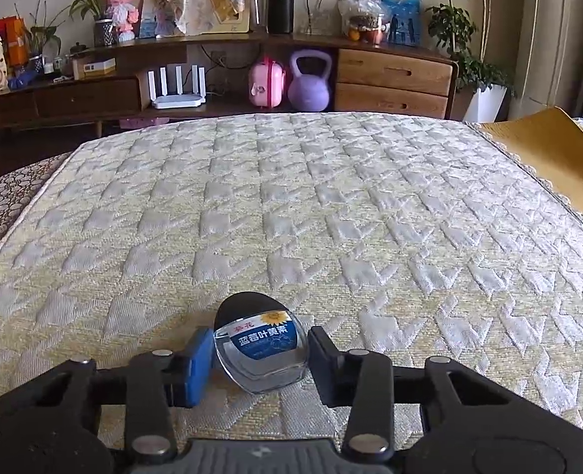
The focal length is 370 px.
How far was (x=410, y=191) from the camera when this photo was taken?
30.0 centimetres

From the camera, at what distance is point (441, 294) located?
0.663 feet

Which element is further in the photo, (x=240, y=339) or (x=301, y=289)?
(x=301, y=289)

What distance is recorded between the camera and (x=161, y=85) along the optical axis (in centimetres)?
153.5

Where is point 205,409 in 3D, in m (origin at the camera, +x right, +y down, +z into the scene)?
(-0.034, 0.070, 0.136)

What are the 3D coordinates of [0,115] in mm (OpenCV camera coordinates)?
(-1489, -649, 1411)

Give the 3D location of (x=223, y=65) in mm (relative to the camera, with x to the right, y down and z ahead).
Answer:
(-316, -837, 1650)

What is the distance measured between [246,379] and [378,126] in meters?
0.374

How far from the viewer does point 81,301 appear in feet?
0.587

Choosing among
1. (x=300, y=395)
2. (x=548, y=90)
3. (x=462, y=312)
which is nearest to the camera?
(x=300, y=395)

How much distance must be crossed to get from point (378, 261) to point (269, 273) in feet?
0.221

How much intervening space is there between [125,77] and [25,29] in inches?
35.27

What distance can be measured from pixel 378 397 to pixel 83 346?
0.476 ft

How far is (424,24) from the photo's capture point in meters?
1.493

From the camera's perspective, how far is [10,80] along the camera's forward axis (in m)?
1.372

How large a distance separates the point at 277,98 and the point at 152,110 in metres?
0.552

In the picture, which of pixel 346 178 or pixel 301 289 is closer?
pixel 301 289

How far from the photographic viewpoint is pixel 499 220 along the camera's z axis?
10.82 inches

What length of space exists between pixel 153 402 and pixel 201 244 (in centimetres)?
16.0

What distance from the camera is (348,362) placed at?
0.353 feet

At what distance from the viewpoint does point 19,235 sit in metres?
0.222

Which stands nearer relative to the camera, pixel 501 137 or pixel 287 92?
pixel 501 137

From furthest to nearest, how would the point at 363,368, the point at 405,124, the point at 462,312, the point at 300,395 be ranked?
the point at 405,124, the point at 462,312, the point at 300,395, the point at 363,368
